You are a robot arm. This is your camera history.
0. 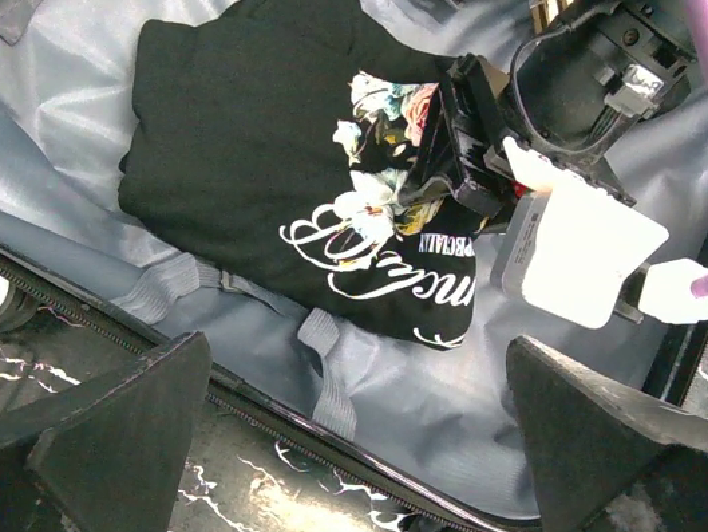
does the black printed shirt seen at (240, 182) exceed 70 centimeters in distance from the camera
no

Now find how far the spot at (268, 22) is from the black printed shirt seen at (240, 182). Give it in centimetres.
10.9

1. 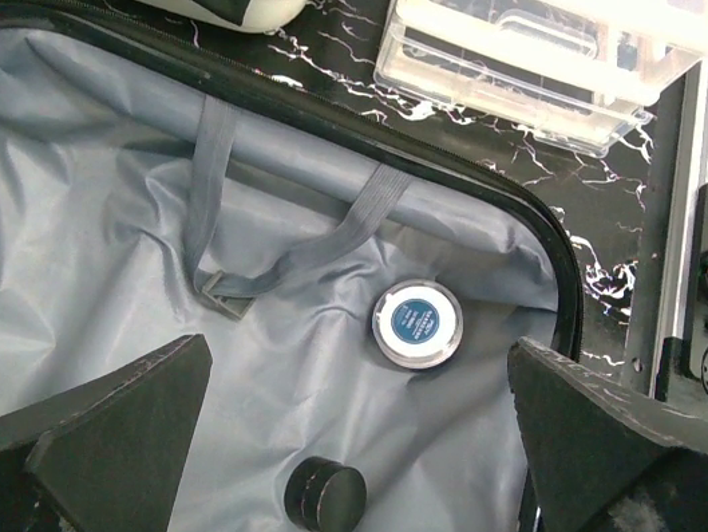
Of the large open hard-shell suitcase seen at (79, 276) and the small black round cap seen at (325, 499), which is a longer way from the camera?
large open hard-shell suitcase

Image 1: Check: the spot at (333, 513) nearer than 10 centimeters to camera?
no

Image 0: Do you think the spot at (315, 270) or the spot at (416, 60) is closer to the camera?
spot at (315, 270)

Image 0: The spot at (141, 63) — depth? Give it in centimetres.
32.9

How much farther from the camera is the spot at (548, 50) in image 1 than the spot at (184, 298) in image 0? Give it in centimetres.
11.6

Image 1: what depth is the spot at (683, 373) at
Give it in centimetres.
44.6

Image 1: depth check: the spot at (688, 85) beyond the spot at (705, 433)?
yes

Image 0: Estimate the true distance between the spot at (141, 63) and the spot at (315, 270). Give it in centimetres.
17.0

